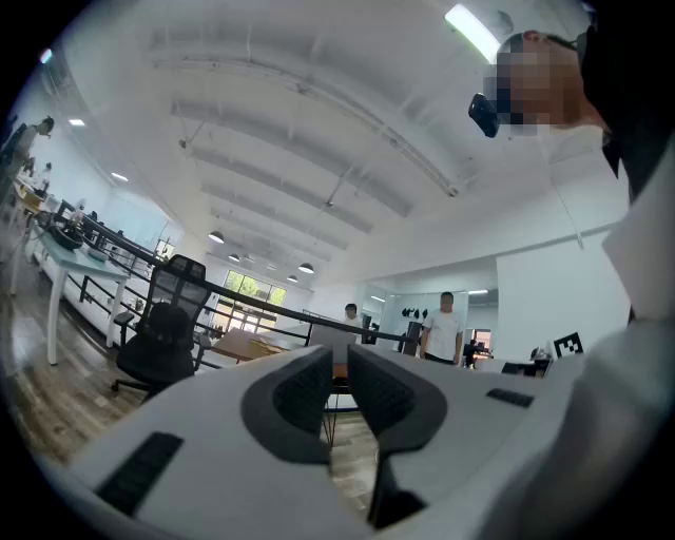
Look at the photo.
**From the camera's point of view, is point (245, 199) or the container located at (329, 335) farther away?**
Point (245, 199) is deeper.

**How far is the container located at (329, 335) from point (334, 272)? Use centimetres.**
I get 474.3 cm.

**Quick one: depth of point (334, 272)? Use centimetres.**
590.3 cm, roughly.

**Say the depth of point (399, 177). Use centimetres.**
The camera is 264.3 cm from point (399, 177).

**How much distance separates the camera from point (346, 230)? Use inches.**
About 198.5 in.

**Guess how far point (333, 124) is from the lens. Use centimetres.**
I'd say 198.9 cm.

